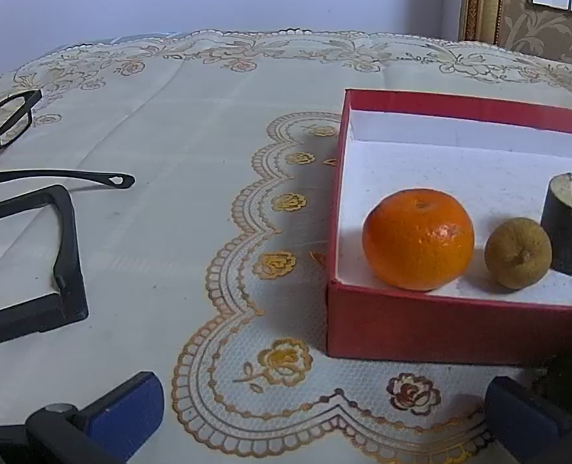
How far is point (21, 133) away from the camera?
1.171ft

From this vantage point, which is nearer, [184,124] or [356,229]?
[356,229]

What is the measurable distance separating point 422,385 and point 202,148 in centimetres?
21.3

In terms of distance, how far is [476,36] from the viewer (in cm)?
77.0

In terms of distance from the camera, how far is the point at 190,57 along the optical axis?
19.51 inches

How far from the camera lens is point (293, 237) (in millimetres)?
224

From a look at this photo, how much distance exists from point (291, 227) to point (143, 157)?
127 mm

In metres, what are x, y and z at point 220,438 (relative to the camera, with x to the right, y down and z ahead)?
(-0.021, 0.062, 0.139)

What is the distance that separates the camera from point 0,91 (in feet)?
1.583

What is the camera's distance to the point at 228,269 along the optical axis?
0.207 m

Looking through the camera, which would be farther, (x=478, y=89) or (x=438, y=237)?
(x=478, y=89)

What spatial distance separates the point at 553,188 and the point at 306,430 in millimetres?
145

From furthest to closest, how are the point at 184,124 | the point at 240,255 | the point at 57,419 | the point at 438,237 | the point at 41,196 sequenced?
the point at 184,124, the point at 41,196, the point at 240,255, the point at 438,237, the point at 57,419

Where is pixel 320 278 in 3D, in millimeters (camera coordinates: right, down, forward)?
(14, 19, 200)

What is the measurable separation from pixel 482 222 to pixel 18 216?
25.1cm

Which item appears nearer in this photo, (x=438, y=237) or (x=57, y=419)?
(x=57, y=419)

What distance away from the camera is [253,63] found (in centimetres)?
47.1

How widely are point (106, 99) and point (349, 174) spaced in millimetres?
256

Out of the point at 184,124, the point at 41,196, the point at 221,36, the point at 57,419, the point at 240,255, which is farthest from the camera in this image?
the point at 221,36

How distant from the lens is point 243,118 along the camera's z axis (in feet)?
1.147

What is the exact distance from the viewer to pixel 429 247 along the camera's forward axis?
0.566ft

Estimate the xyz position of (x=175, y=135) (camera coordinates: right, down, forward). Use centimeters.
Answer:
(-7.7, -6.7, 33.0)

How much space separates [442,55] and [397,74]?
122 mm
